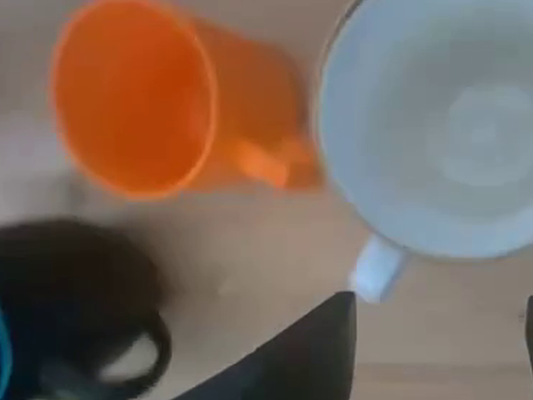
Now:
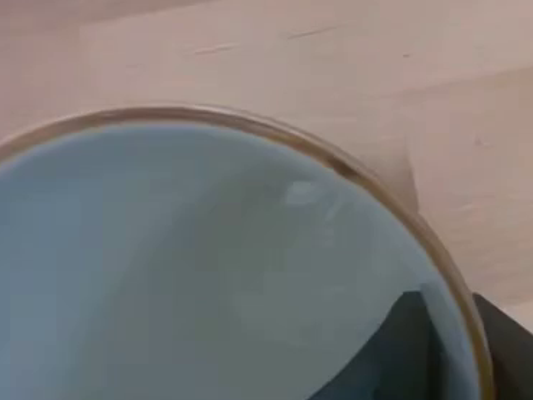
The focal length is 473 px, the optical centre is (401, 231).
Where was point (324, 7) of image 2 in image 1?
out of view
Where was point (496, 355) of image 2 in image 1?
on the gripper
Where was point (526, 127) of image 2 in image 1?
out of view
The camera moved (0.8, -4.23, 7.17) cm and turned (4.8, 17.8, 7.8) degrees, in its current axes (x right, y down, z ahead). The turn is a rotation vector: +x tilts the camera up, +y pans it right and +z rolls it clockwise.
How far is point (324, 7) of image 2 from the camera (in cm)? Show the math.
In image 1: out of view, so can't triangulate
Estimated depth ≈ 17.9 cm
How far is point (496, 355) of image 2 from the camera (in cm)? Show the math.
In image 1: it moves with the camera, so can't triangulate
Estimated depth ≈ 7.7 cm
